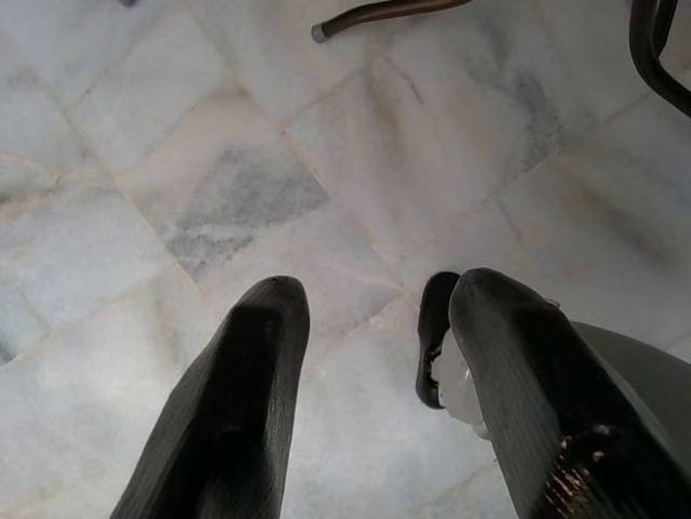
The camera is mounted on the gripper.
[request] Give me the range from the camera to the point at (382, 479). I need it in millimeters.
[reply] Estimated at 644 mm.
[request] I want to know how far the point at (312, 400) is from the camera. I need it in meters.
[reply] Estimated at 0.652 m.
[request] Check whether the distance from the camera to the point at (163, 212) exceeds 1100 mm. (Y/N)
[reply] N.
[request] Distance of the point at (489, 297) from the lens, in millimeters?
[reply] The depth is 85 mm.
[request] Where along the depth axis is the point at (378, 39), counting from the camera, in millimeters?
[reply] Somewhere near 666 mm.
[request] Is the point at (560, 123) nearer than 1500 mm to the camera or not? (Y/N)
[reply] Y.
